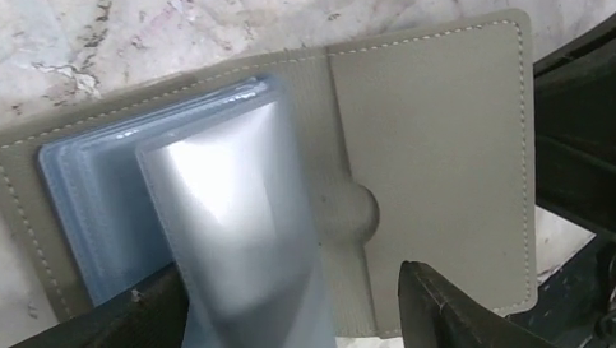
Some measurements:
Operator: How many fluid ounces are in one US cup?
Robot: 8 fluid ounces
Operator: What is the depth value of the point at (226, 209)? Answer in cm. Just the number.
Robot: 13.7
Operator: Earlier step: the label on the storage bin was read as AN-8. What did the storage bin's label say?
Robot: The storage bin's label said AN-8.
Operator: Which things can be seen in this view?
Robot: There is a stitched grey-taupe holder, some bluish shiny flat pieces, a marbled surface and dark gripper parts.
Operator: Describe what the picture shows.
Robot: A dark gripper is close to a stitched holder lying open on a marbled surface, with glossy bluish flat pieces over its left side.
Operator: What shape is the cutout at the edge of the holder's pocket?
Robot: It is a rounded, half-circle notch.
